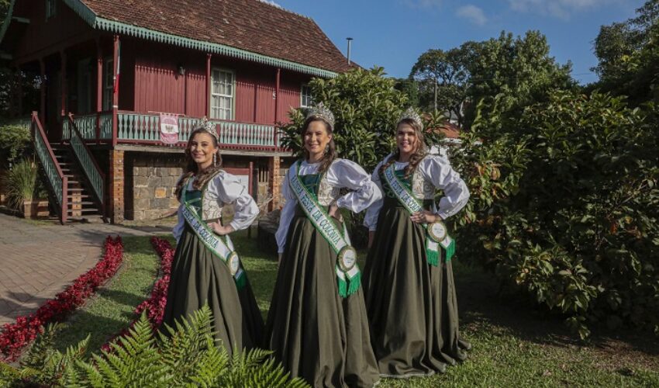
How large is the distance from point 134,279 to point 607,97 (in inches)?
227

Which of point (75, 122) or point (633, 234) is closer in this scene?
point (633, 234)

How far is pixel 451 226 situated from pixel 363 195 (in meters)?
1.58

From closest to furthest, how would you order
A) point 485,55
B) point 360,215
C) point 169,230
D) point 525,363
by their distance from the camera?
point 525,363 < point 360,215 < point 169,230 < point 485,55

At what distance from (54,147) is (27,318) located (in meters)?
10.9

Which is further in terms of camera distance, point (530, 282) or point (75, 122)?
point (75, 122)

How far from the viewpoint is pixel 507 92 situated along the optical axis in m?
28.7

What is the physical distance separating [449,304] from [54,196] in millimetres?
11304

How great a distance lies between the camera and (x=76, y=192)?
12578 millimetres

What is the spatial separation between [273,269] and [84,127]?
27.4 ft

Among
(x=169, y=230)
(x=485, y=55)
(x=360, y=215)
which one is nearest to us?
(x=360, y=215)

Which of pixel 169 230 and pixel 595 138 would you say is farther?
pixel 169 230

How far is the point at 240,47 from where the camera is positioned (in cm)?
1434

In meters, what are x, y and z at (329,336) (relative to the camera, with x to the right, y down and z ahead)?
(0.00, 0.90, 3.25)

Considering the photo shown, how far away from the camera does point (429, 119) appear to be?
7012mm

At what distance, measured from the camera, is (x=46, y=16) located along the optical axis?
16.0 m

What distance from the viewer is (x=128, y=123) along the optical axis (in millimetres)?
13094

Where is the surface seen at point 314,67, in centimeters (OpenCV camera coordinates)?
(-49, -408, 1655)

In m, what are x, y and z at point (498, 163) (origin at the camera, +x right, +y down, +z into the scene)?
(1.52, -0.28, 4.63)

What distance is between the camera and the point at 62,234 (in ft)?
33.1

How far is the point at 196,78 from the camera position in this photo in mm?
15109

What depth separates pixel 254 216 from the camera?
3.73 meters

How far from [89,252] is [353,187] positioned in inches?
249
